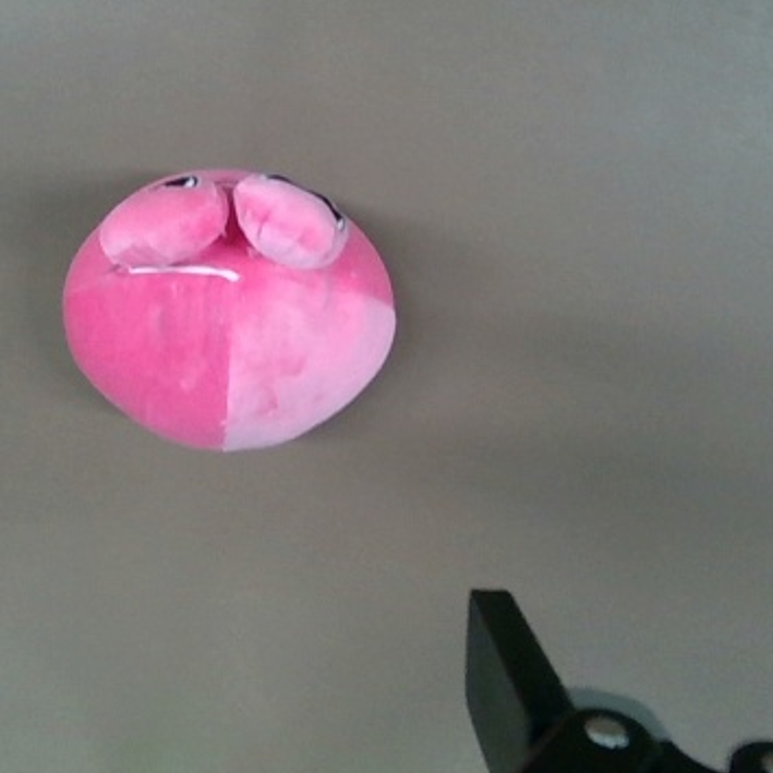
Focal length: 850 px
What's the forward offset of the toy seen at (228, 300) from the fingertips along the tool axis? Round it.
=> 26 cm.
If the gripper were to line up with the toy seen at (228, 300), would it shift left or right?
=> Left.
